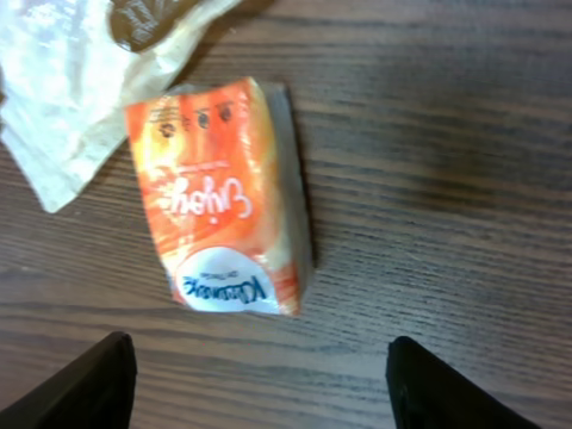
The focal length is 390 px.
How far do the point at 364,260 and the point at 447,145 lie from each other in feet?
0.159

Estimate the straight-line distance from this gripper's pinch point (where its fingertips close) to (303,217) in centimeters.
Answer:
5.2

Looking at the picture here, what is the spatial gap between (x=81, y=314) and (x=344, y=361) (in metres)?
0.137

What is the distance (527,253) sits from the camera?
0.126 metres

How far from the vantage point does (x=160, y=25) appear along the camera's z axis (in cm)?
11.9

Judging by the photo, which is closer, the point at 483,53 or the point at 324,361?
the point at 483,53

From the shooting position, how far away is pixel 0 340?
227 millimetres

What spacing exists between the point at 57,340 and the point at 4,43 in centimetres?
15.8

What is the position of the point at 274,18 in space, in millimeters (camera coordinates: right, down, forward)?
(-4, -64, 126)

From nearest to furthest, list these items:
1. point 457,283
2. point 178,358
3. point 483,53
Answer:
point 483,53 < point 457,283 < point 178,358

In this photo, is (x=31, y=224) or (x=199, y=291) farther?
(x=31, y=224)

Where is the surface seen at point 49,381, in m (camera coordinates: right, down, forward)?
(-0.042, 0.030, 0.066)

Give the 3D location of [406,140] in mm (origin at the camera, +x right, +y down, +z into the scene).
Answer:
(39, -24, 126)

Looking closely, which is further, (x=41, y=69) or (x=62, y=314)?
(x=62, y=314)

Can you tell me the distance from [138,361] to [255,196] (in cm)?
13.1

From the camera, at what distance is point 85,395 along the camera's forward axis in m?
0.069

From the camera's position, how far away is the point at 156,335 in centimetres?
18.5

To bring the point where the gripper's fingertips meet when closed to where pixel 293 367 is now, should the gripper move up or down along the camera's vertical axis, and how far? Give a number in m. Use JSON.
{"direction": "down", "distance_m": 0.032}

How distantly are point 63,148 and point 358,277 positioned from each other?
0.122m

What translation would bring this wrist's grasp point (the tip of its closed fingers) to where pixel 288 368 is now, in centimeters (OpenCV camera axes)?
(0.5, 3.2, 7.3)

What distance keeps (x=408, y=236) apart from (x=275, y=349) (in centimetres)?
7.6

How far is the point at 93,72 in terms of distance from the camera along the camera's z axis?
12.7 centimetres

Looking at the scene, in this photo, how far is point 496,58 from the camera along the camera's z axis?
4.42 inches

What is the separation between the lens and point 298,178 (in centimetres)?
13.3

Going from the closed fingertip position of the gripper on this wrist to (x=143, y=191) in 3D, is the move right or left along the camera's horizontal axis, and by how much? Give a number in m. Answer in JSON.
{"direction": "left", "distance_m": 0.045}

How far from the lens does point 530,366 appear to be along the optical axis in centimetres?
13.6

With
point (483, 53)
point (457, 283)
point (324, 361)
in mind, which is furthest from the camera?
point (324, 361)
